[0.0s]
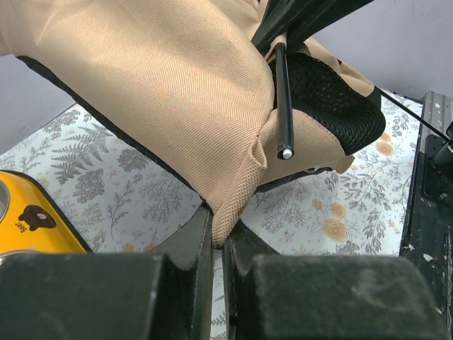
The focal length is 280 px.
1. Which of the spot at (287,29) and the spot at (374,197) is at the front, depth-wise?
The spot at (287,29).
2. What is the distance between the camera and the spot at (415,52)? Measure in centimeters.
71.0 cm.
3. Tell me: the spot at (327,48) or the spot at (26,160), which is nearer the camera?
The spot at (26,160).
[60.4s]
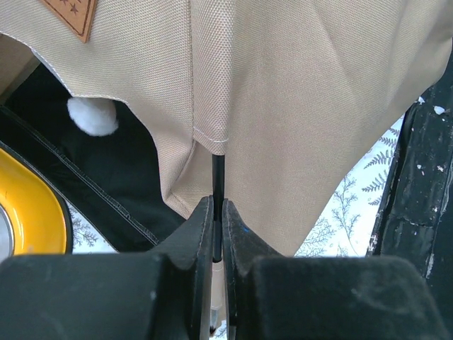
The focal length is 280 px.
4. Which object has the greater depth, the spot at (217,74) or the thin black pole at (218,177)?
The thin black pole at (218,177).
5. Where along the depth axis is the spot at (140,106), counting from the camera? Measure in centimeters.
16.0 cm.
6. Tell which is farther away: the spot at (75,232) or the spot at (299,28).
The spot at (75,232).
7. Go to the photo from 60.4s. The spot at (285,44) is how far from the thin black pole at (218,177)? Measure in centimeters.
9.7 cm.
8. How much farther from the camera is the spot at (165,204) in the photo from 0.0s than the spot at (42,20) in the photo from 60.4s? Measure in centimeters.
33.1 cm.
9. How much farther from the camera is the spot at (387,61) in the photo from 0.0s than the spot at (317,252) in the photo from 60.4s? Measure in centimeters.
40.6 cm.
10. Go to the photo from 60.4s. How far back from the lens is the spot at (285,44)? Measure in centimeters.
17.4 cm.
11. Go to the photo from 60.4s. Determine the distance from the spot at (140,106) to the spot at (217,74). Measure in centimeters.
5.8 cm.
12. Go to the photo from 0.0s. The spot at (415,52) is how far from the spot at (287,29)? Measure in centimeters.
74.2 cm.
